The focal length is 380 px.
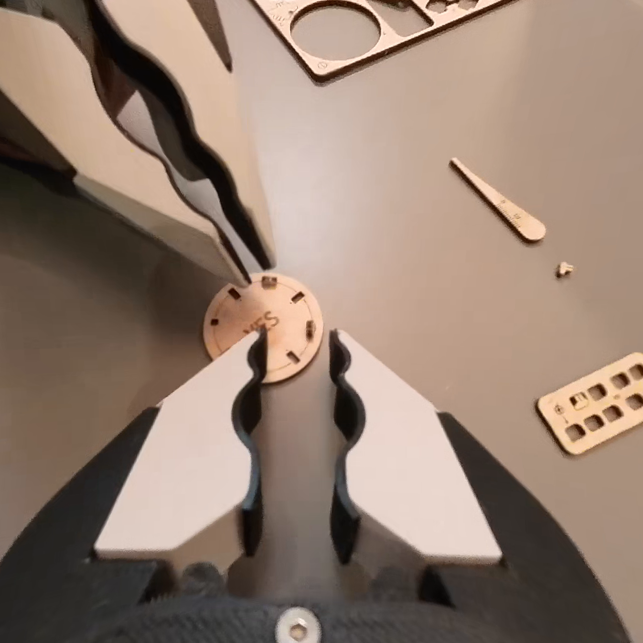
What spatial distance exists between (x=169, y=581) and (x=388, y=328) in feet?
0.45

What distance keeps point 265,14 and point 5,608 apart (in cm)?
30.9

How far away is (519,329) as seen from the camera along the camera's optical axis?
0.18 m

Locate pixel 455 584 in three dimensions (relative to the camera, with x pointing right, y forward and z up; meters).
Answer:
(0.020, 0.056, -0.041)

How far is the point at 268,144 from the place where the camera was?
0.712 feet

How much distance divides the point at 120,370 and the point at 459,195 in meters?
0.18

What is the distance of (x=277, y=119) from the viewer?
224 millimetres

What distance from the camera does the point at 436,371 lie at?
16.8 centimetres

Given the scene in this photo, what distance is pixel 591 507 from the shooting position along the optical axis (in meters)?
0.15

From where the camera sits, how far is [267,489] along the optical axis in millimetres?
144

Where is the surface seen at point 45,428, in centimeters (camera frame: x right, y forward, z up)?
(-11.5, 15.0, -4.5)

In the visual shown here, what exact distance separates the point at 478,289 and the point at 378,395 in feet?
0.36

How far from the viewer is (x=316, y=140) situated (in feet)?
0.72

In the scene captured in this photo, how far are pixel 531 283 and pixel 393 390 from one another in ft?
0.40

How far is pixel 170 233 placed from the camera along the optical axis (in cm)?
13.3

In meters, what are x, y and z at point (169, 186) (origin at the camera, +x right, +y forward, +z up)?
(-0.050, 0.129, 0.043)

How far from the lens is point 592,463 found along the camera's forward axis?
0.506 feet

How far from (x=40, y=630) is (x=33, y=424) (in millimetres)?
132
